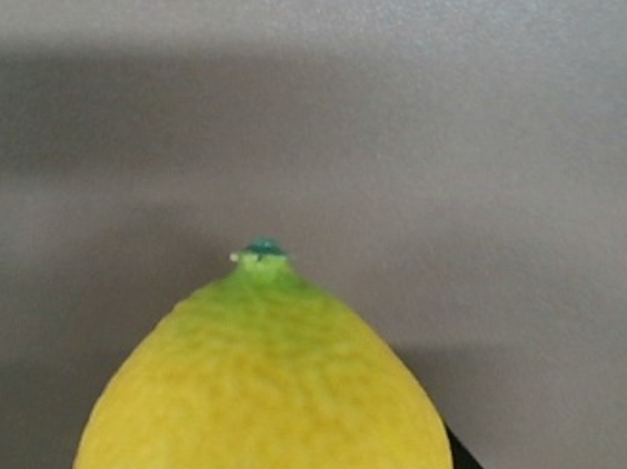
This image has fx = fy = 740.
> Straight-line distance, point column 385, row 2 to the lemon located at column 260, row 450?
approximately 10.4 centimeters
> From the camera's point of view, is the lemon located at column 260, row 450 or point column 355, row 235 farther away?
point column 355, row 235
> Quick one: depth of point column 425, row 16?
approximately 16.1 centimeters
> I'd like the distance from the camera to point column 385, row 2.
approximately 16.0 centimeters
